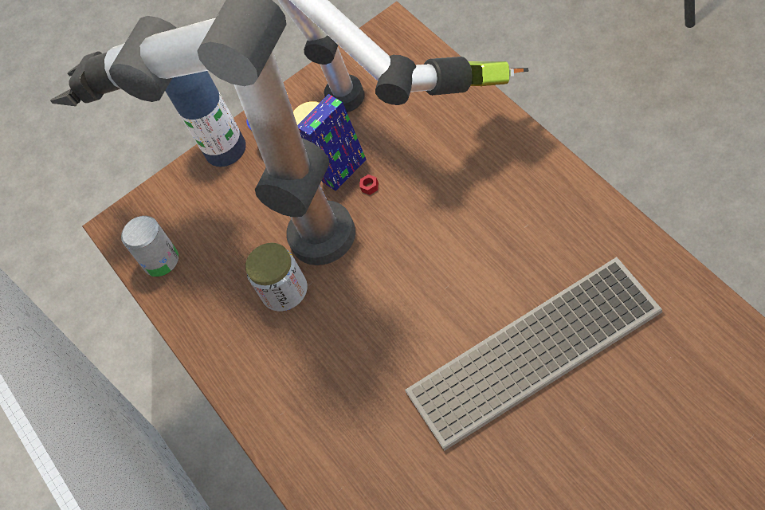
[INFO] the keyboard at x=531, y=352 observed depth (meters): 2.01
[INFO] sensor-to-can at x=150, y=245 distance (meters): 2.22
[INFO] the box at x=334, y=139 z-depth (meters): 2.22
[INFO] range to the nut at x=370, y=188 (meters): 2.27
